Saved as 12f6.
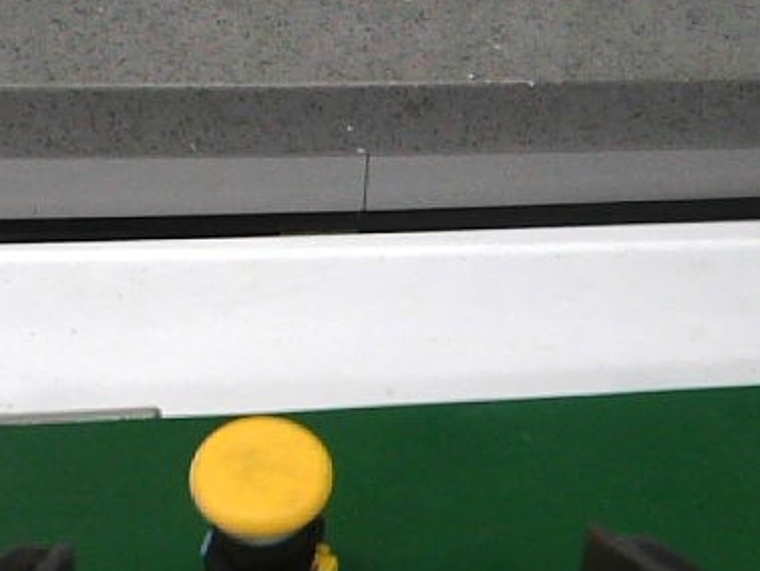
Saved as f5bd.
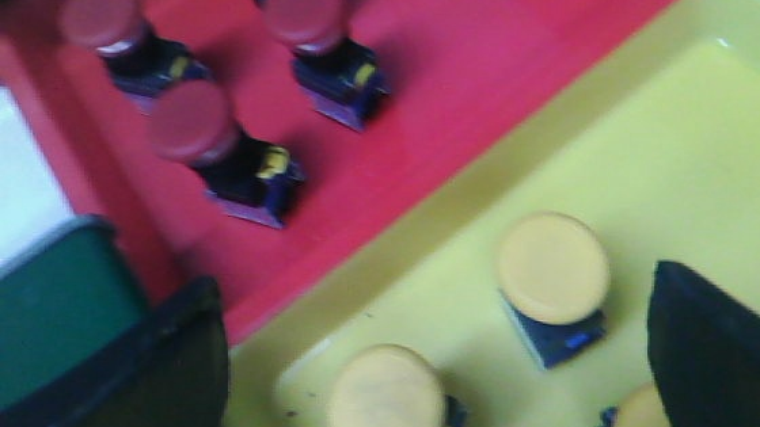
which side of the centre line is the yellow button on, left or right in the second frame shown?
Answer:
right
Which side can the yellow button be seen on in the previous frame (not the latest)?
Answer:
left
